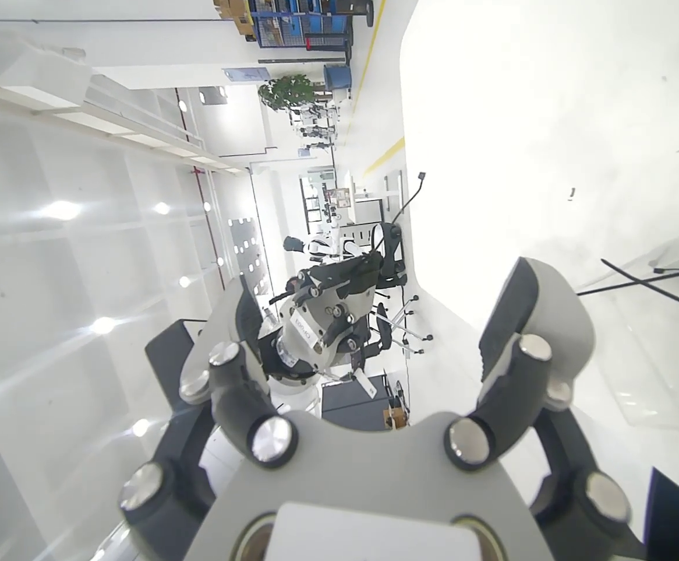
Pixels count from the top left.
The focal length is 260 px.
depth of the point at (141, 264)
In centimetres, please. 505
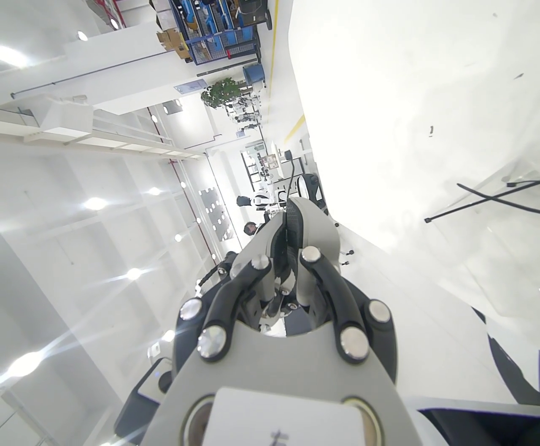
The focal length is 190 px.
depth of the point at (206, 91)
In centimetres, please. 505
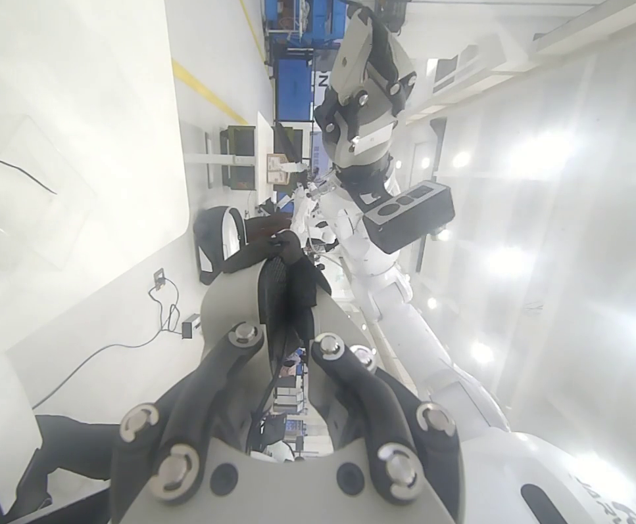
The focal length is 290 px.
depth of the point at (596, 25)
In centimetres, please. 397
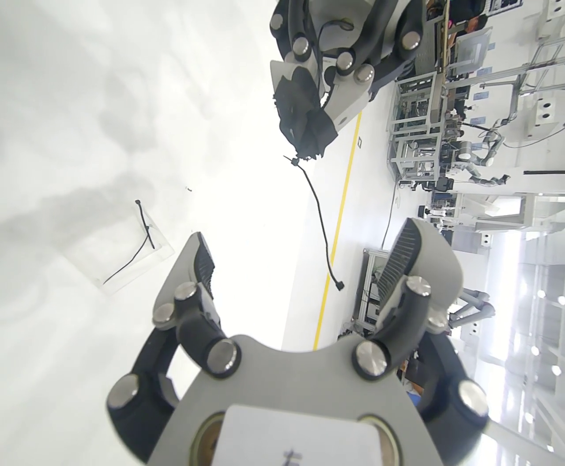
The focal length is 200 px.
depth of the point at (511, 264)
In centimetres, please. 441
